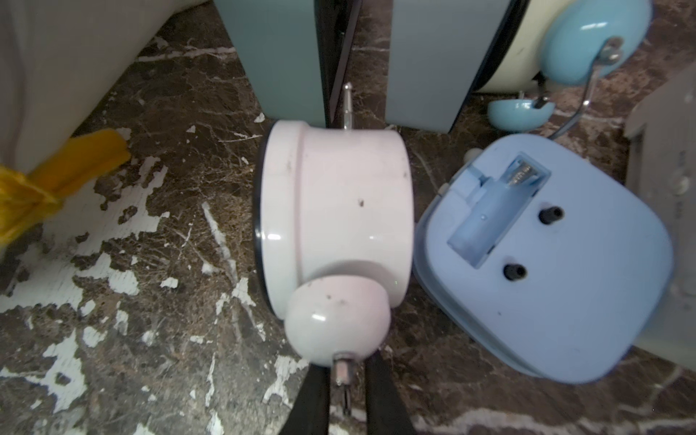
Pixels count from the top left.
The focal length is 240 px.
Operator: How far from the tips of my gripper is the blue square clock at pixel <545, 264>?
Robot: 0.091 meters
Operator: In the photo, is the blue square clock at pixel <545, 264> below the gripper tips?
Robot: no
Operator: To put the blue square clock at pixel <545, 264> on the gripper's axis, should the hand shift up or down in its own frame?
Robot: up
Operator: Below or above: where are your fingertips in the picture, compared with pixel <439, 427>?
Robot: above
